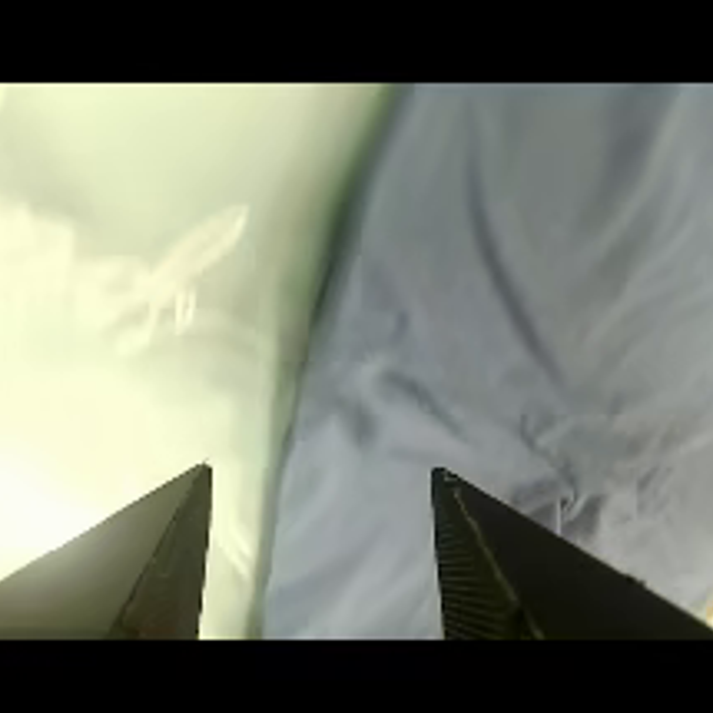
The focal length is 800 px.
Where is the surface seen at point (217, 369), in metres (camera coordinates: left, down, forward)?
(0.039, 0.004, 0.225)

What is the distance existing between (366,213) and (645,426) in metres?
0.243

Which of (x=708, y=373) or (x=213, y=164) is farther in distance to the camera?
(x=708, y=373)

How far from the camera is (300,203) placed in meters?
0.212

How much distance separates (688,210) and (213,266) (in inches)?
8.39

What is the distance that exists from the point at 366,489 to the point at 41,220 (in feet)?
0.535

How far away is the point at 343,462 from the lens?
279 mm

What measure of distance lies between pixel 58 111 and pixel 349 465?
0.160m

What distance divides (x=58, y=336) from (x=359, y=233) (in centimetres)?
8.8

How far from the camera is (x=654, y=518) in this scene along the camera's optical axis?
1.593 ft

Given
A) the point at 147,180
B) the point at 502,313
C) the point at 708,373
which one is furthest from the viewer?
the point at 708,373

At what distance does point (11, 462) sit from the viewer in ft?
0.665

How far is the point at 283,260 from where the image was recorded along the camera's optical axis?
218 millimetres

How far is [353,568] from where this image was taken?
1.042 ft

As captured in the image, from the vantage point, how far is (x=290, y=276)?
223 millimetres

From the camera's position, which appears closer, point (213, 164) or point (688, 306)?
point (213, 164)

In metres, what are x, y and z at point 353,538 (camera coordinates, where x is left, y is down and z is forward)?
(0.001, 0.071, 0.307)

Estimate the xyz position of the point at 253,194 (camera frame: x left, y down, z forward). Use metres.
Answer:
(0.026, -0.041, 0.202)

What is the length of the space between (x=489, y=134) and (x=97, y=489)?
6.08 inches

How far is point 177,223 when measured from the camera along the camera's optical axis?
0.635 ft

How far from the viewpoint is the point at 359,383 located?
263 millimetres

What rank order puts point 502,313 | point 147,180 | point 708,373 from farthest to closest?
point 708,373
point 502,313
point 147,180
